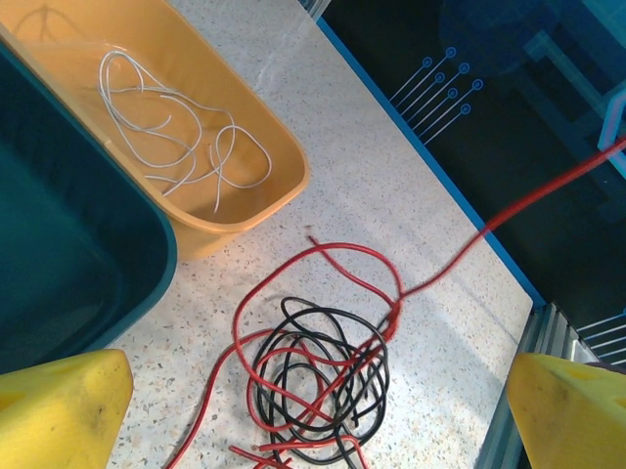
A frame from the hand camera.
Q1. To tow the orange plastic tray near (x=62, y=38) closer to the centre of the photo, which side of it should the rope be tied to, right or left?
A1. right

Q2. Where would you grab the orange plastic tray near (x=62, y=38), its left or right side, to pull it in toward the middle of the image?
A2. right

